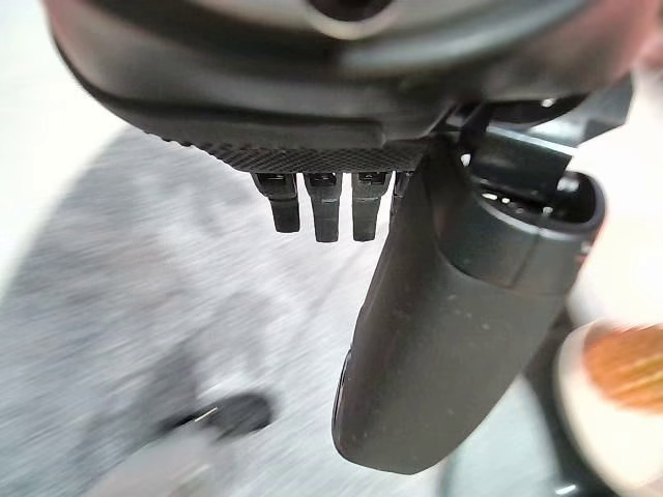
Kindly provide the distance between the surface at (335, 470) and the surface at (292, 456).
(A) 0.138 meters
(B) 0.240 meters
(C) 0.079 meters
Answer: C
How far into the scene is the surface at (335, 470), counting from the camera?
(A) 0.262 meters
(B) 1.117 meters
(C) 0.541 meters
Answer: C
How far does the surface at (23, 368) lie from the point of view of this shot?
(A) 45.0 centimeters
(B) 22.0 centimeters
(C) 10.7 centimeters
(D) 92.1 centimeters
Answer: A
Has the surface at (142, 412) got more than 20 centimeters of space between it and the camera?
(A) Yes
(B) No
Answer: A
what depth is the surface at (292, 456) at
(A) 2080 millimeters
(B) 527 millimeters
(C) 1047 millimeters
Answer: B
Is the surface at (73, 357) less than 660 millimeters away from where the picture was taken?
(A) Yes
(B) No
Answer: A
